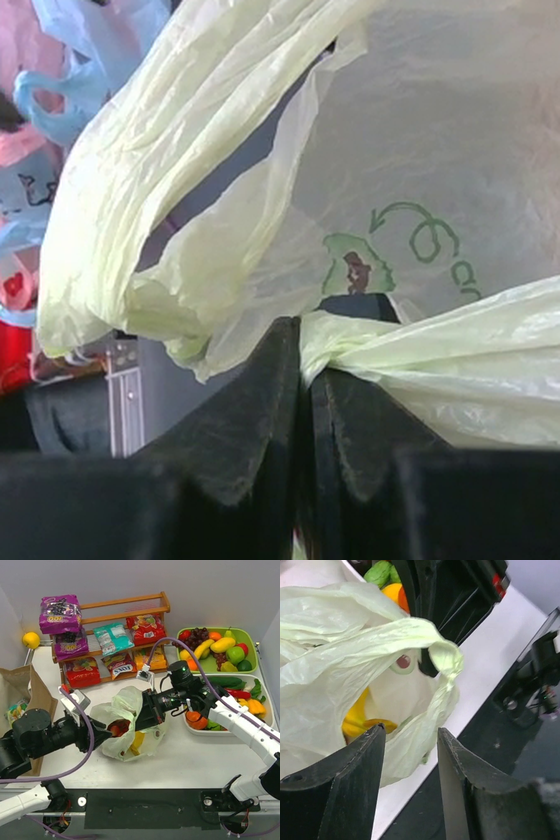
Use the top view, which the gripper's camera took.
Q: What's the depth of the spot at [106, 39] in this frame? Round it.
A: 27 inches
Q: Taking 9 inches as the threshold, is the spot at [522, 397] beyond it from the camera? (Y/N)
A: N
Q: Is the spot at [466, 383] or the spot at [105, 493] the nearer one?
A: the spot at [105, 493]
